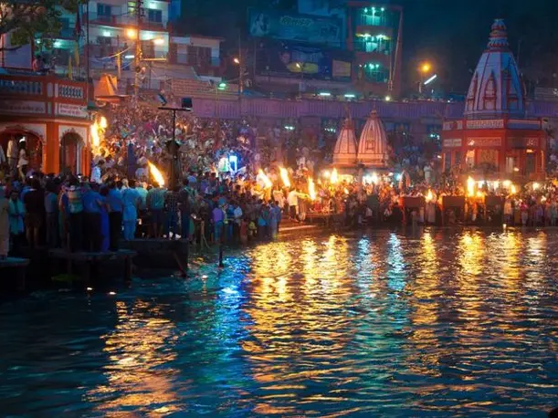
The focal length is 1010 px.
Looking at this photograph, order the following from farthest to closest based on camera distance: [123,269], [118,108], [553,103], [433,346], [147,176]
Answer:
1. [553,103]
2. [118,108]
3. [147,176]
4. [123,269]
5. [433,346]

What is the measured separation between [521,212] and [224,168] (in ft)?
49.2

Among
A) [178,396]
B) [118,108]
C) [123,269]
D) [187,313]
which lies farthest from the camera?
[118,108]

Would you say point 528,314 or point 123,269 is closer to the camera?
point 528,314

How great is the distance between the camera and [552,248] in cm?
3397

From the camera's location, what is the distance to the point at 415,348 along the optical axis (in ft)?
49.6

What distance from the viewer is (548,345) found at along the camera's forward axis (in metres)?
15.4

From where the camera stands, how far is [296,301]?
778 inches

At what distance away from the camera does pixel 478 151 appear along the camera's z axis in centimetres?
6499

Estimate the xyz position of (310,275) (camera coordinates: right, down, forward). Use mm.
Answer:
(776, 1608, 24493)

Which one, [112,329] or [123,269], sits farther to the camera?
[123,269]

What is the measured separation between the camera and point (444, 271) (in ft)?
85.0

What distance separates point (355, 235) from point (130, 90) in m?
18.2

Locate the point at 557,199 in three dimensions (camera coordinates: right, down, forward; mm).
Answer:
(13974, -481, 50482)

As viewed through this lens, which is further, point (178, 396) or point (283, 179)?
point (283, 179)

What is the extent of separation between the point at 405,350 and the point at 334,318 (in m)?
2.97

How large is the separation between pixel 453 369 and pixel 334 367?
162 cm

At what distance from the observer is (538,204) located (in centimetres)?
4996

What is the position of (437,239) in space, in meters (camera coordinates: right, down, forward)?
(5.98, 1.15, 37.94)

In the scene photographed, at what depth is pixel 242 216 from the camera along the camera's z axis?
34640 mm

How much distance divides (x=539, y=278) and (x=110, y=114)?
79.3 ft

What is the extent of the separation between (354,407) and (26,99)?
22.5 m

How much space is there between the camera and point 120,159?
36186 mm
